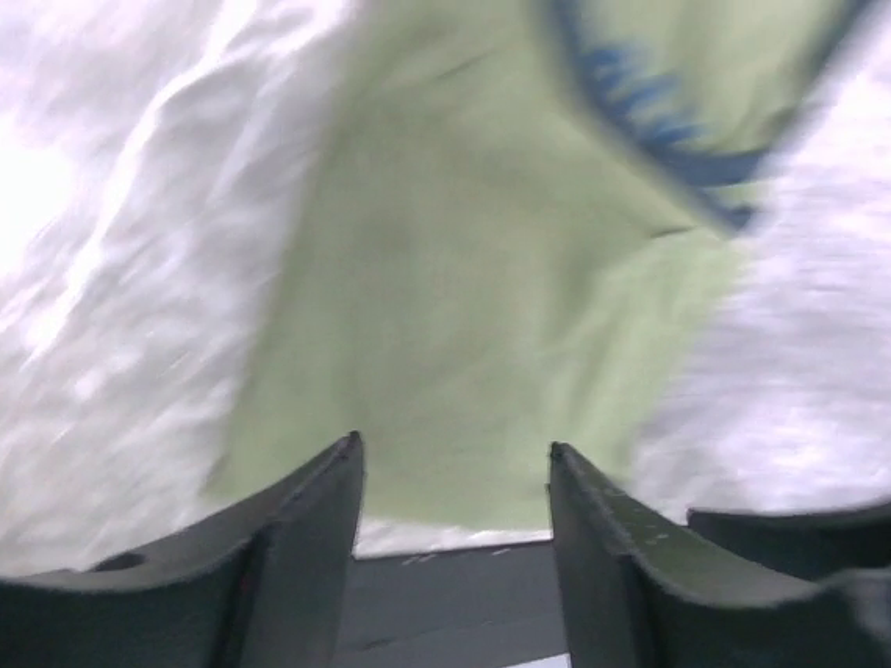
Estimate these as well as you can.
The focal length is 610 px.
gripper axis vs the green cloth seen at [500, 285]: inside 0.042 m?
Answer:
no
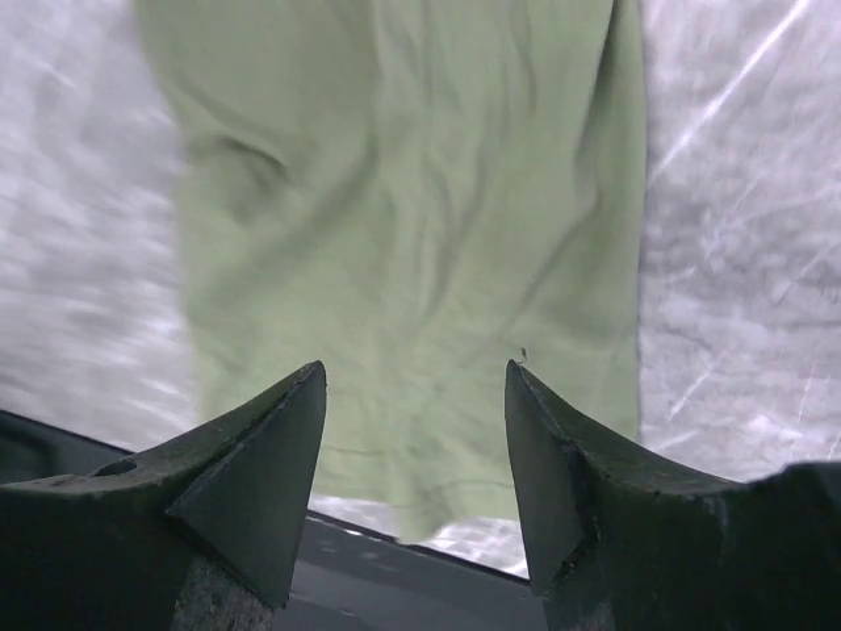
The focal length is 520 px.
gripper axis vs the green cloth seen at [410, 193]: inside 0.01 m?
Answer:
no
